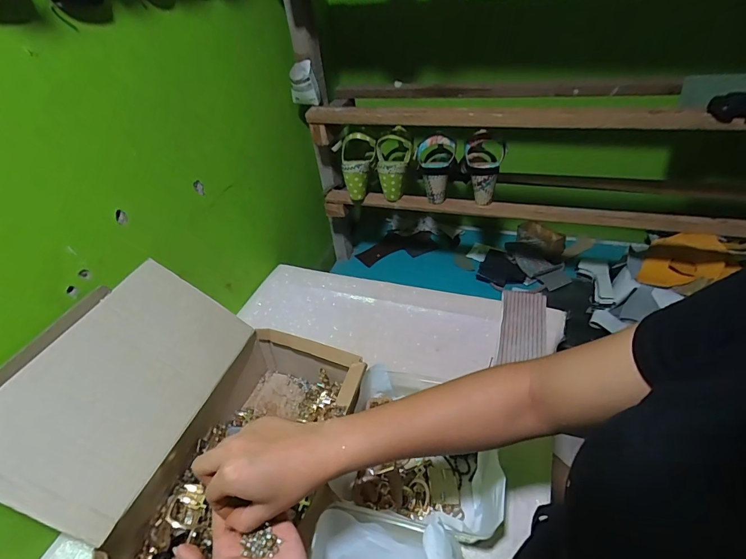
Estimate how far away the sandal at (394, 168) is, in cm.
86.6
